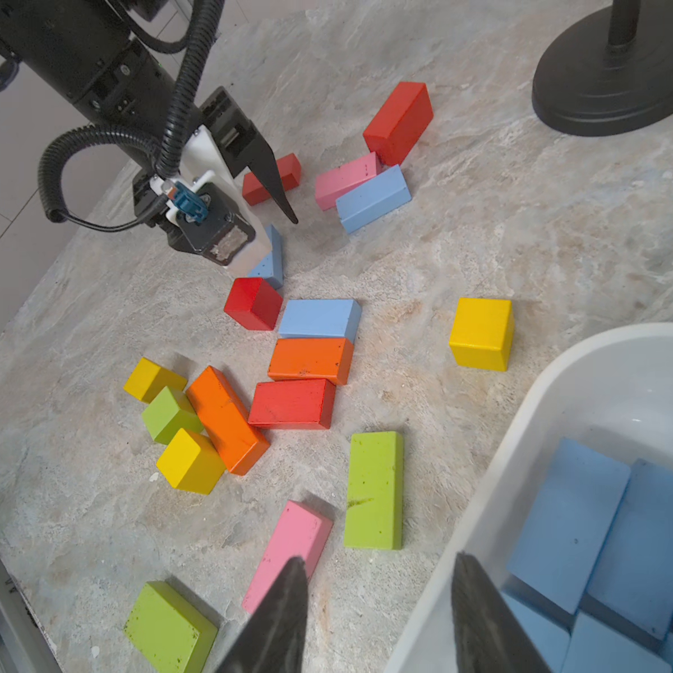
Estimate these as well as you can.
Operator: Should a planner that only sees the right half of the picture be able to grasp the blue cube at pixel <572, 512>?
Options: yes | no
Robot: yes
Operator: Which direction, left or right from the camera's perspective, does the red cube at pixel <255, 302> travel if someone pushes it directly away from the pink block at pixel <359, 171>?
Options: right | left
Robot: left
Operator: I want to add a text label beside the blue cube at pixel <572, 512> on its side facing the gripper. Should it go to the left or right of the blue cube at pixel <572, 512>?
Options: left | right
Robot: left
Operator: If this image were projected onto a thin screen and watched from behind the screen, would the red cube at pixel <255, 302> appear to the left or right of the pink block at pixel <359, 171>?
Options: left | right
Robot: right
